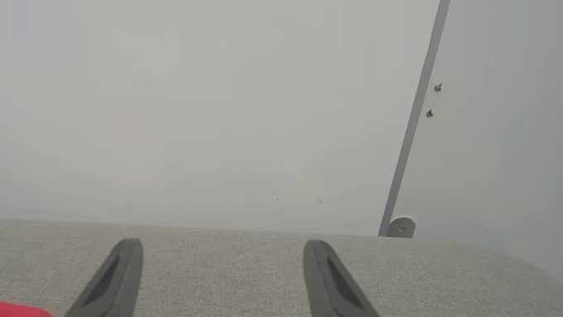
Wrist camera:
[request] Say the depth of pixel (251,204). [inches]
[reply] Around 24 inches
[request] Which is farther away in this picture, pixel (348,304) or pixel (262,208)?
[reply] Pixel (262,208)
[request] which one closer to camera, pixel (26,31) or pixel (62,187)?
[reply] Pixel (26,31)
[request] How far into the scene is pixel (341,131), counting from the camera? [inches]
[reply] Around 23 inches
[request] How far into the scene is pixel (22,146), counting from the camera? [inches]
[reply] Around 21 inches
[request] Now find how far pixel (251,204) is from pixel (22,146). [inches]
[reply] Around 14 inches
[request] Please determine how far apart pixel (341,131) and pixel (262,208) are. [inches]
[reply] Around 6 inches
